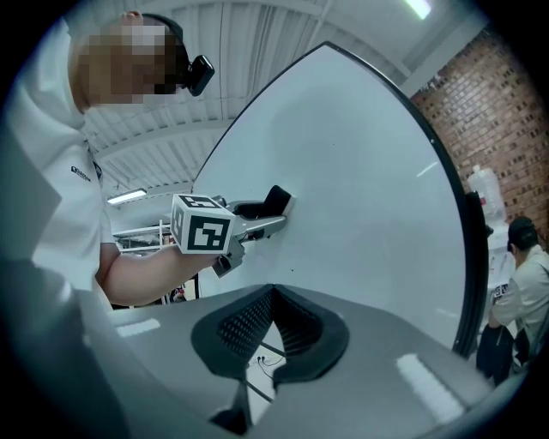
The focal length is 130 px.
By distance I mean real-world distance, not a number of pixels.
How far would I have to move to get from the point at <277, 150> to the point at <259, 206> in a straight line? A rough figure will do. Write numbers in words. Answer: One hundred fifty-eight millimetres.
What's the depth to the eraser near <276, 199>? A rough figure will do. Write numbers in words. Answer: Two hundred eighty millimetres.
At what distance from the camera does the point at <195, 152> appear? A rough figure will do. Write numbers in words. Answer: Two thousand one hundred forty-one millimetres.
